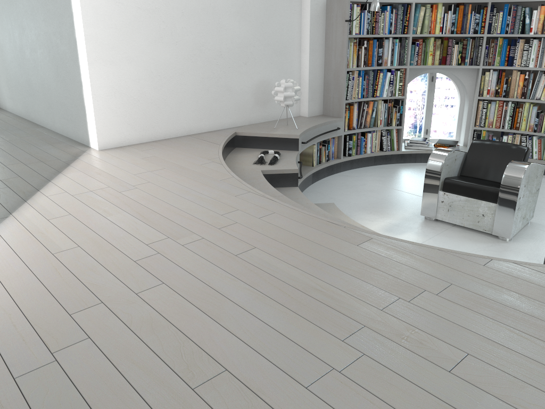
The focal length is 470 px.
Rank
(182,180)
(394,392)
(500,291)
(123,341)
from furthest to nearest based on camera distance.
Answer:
(182,180), (500,291), (123,341), (394,392)

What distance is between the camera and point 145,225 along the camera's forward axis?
265 centimetres

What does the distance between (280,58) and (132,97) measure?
74.7 inches

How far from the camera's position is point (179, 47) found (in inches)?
181

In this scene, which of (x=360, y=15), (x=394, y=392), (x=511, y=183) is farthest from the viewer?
(x=360, y=15)

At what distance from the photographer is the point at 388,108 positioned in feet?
20.1

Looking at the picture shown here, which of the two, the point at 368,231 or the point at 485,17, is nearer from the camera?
the point at 368,231

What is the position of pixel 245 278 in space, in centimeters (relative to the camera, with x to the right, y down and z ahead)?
(-12, 39, 209)

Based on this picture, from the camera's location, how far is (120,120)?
4.36 m

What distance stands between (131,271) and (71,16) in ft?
9.51

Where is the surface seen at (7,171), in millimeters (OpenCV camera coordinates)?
(-2057, -144, 3658)

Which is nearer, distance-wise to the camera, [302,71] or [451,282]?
[451,282]

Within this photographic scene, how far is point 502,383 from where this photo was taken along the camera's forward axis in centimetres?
147

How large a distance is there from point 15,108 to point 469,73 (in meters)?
5.94

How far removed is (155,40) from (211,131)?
1.10 meters

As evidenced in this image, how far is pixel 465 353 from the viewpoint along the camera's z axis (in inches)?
63.3

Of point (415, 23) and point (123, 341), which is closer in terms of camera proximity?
point (123, 341)

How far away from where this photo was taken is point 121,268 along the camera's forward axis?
2179mm

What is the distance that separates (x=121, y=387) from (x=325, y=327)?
2.40 ft

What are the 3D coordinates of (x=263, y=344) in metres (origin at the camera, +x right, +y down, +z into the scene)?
(-0.03, 0.54, 1.66)

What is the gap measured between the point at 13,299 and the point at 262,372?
3.69 ft

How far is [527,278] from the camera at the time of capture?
82.2 inches

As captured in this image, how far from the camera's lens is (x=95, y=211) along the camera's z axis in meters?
2.87
